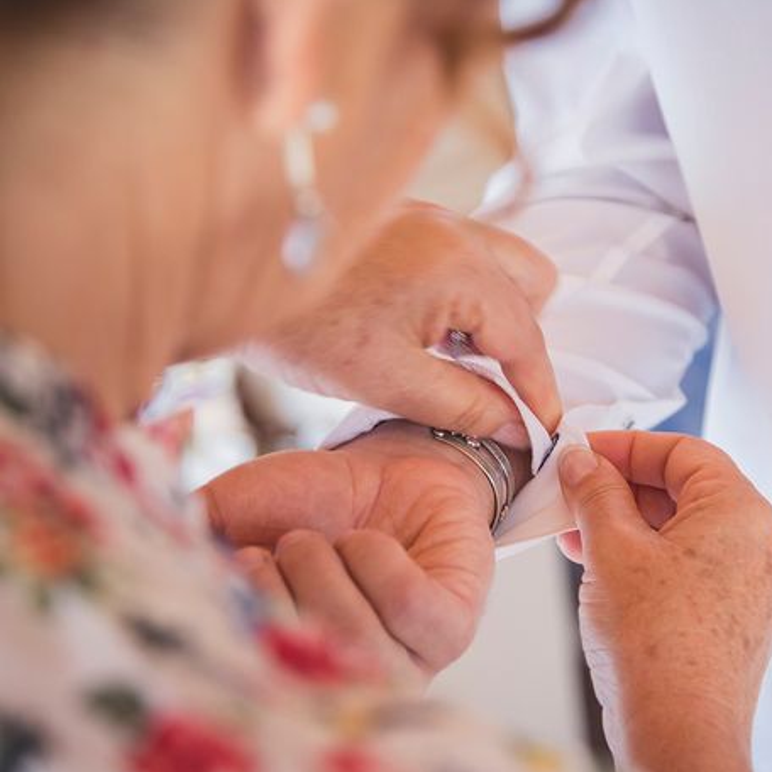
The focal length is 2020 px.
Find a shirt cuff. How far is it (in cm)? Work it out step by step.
Location: (544, 454)
Edges: (358, 407), (574, 518)
Size in pixels = √((574 − 358)² + (518 − 407)²) = 243 px
Real size ≈ 8.1 cm
Depth = focal length × real size / size in pixels = 2020 × 8.1 / 243 = 67.3 cm
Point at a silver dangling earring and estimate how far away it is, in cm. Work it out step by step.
Location: (305, 188)
Edges: (298, 275), (314, 104)
Size in pixels = √((314 − 298)² + (275 − 104)²) = 172 px
Real size ≈ 4.2 cm
Depth = focal length × real size / size in pixels = 2020 × 4.2 / 172 = 49.3 cm
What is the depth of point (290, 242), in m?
0.500
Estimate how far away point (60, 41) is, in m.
0.446
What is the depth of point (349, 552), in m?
0.565
